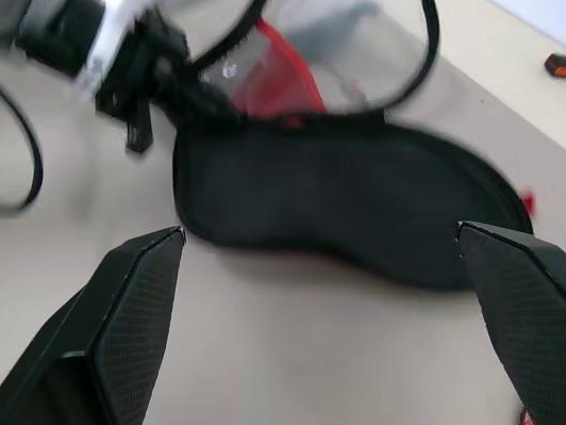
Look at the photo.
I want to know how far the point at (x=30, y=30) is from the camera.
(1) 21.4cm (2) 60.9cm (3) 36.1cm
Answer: 1
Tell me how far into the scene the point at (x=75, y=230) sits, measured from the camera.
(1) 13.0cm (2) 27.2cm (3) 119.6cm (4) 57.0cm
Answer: 2
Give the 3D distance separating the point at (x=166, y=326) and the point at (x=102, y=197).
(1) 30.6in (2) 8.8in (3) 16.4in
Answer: 2
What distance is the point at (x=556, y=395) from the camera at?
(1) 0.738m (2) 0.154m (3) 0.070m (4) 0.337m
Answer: 3
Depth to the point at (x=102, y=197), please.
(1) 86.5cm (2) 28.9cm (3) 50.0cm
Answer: 2
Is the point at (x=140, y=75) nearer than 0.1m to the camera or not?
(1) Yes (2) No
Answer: 2
